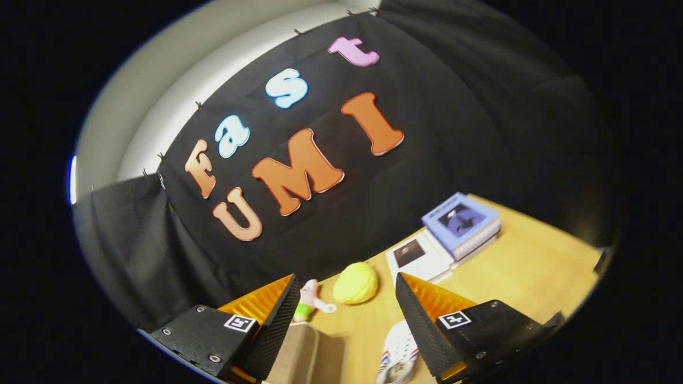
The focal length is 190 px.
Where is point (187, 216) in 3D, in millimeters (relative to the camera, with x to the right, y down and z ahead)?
(-1029, 176, 948)

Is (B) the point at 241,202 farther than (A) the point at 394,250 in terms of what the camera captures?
Yes

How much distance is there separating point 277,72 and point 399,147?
0.782 meters

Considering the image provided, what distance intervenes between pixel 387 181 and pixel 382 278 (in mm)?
459

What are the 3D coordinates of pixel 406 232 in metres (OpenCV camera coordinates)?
(0.303, 0.219, 0.835)

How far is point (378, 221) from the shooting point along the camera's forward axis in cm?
84.3

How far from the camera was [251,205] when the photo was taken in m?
0.909

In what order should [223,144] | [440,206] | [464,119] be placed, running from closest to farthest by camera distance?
[440,206], [464,119], [223,144]

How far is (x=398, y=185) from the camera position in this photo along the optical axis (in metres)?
0.807

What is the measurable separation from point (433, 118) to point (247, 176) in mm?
953

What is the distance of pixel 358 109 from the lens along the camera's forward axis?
2.530ft

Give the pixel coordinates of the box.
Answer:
(296,357)

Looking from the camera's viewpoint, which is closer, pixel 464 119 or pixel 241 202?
pixel 464 119

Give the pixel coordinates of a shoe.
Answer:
[399,354]

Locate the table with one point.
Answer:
(528, 270)

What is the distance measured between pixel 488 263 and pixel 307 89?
1.031 meters

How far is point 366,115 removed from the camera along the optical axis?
77.2 centimetres

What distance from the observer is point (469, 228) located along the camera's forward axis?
40.0cm

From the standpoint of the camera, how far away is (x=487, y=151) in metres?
0.722

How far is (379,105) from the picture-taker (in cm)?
75.7
